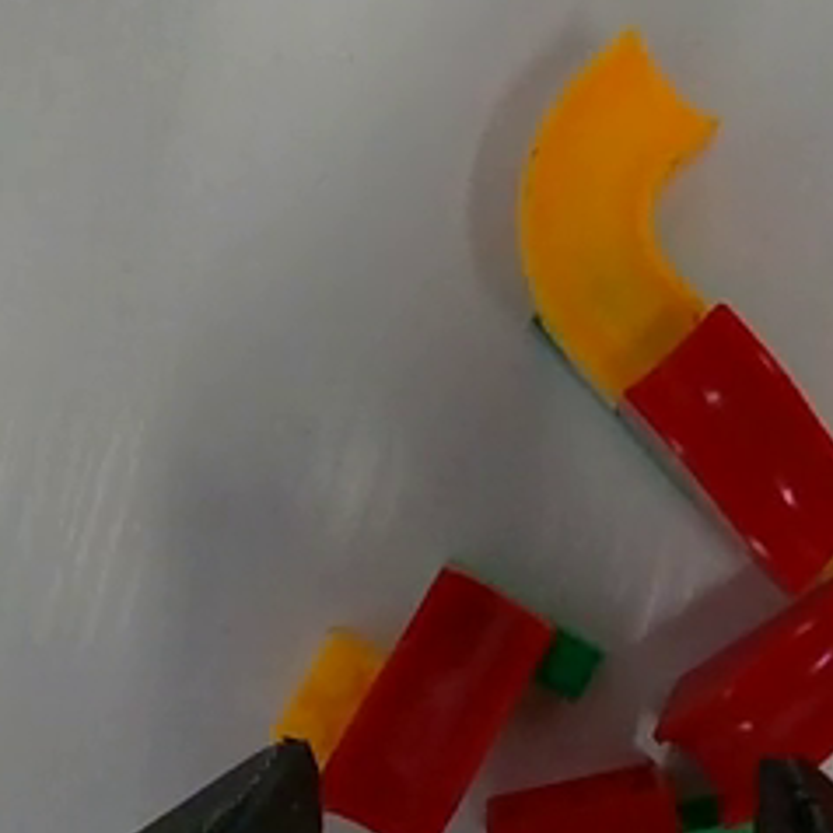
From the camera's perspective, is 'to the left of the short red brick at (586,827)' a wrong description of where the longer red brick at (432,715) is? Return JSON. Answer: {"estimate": "no"}
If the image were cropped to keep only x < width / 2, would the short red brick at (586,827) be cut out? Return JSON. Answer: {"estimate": "yes"}
